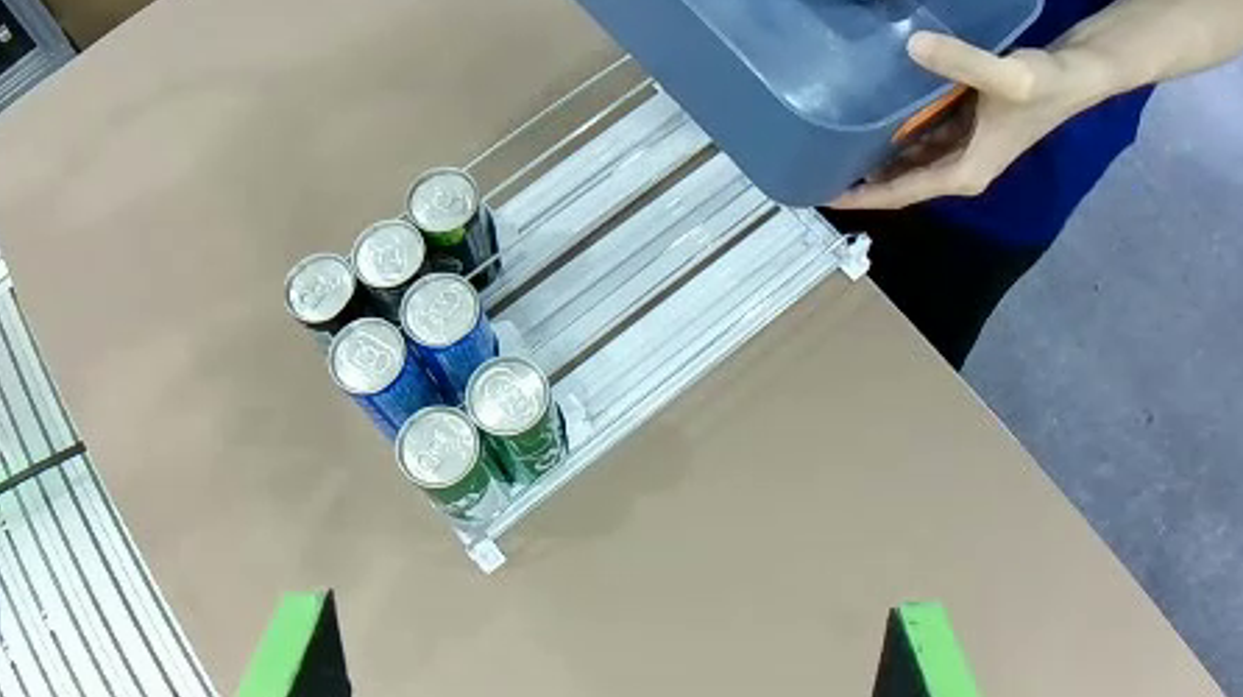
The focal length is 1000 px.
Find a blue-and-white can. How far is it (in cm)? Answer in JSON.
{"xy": [450, 333], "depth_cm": 62.8}
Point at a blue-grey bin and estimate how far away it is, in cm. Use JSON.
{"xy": [804, 135], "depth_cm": 47.8}
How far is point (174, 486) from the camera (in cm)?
75.3
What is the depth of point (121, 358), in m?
0.799
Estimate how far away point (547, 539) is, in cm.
71.7
